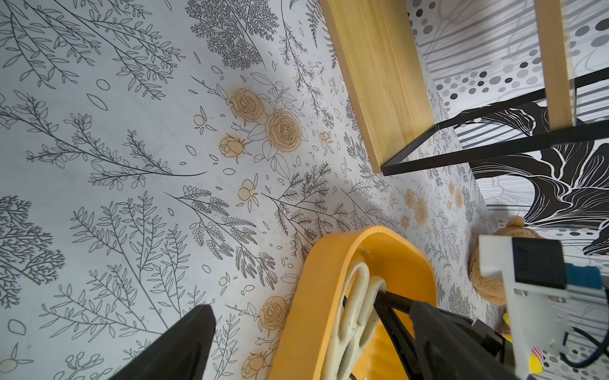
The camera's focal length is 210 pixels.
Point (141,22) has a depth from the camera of 148mm.
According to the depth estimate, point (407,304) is 198mm from the camera.
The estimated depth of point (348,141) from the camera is 268mm.
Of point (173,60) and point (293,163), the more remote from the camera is point (293,163).
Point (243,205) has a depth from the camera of 183mm.
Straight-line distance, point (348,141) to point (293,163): 89mm.
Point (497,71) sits 392mm from the camera.
